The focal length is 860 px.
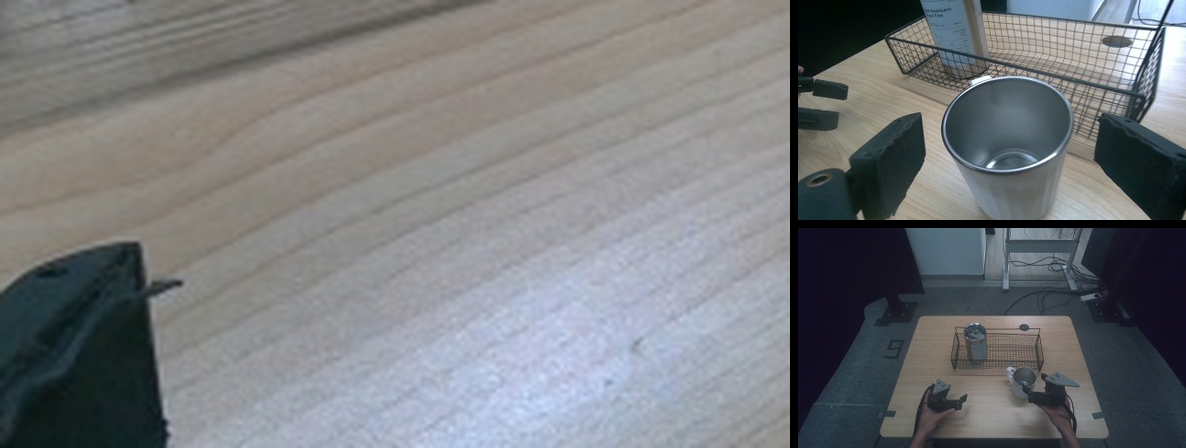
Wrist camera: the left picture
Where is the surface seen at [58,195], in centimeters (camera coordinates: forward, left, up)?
(15.8, 6.0, 0.5)

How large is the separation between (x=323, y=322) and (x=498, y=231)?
0.038m

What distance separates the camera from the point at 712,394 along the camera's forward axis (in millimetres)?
145

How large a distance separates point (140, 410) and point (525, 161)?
0.100 m

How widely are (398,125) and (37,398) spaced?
0.366ft

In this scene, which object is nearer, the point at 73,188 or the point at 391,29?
the point at 73,188

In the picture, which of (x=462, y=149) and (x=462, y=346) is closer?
(x=462, y=346)

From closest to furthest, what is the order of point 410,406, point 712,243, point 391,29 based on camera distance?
point 410,406
point 712,243
point 391,29

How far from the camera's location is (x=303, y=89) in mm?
179

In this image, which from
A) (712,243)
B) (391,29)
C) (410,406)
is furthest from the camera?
(391,29)

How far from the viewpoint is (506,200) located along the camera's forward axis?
0.548ft

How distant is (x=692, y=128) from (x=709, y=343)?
0.053 meters

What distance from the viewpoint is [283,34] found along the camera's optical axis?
0.188m

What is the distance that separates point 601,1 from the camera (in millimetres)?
206

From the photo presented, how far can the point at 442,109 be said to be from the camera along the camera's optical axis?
180mm

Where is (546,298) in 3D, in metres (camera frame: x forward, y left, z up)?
(0.154, -0.027, -0.014)

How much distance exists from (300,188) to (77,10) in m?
0.064

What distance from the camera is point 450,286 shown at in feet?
0.505

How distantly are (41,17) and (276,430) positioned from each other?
103mm

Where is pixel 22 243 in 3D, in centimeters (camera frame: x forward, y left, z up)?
(15.1, 6.3, -0.4)

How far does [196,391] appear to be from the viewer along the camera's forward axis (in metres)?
0.137

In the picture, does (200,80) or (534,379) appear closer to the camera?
(534,379)

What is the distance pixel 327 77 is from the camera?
181mm
